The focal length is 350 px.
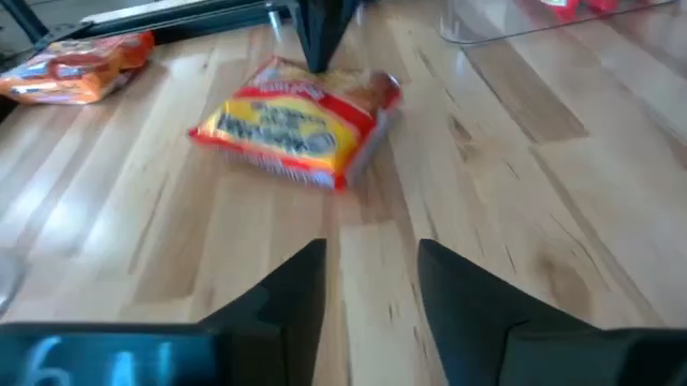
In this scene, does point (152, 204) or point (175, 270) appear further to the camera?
point (152, 204)

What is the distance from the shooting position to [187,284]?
0.206 m

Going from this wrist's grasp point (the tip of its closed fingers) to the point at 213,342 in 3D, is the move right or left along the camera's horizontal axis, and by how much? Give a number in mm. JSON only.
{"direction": "left", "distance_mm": 23}

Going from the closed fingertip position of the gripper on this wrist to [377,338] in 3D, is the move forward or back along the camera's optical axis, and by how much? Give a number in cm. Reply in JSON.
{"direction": "forward", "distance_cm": 5.9}

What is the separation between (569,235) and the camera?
0.188 meters

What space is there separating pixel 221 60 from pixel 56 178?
204 millimetres

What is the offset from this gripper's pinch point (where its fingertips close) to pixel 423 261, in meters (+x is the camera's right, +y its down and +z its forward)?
(0.012, 0.000, -0.010)

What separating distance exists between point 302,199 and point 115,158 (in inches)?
7.48

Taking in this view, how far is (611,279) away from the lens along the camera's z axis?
0.169m

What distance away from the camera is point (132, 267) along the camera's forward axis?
0.222m

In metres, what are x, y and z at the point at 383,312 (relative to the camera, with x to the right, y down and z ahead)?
(0.019, 0.059, 0.177)

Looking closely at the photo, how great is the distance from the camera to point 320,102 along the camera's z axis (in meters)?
0.243

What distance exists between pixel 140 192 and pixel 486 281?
271 mm

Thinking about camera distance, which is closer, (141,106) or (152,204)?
(152,204)

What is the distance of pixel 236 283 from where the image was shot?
20.1 centimetres

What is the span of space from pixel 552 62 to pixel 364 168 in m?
0.194

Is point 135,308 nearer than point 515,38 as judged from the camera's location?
Yes

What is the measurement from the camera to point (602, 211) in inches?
7.61

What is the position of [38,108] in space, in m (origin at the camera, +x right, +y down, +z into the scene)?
(-0.350, -0.099, 0.392)

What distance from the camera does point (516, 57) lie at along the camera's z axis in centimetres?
30.7

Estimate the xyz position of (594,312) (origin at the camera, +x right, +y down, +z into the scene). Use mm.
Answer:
(115, 54, 160)

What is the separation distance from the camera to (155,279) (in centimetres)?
21.2

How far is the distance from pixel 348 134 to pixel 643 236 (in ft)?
0.567

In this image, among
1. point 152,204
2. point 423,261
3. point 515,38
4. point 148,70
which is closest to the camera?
point 423,261

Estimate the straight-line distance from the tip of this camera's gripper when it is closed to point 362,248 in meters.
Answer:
0.095

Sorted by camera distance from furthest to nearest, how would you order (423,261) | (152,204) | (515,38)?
(515,38) > (152,204) > (423,261)

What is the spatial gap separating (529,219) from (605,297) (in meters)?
0.053
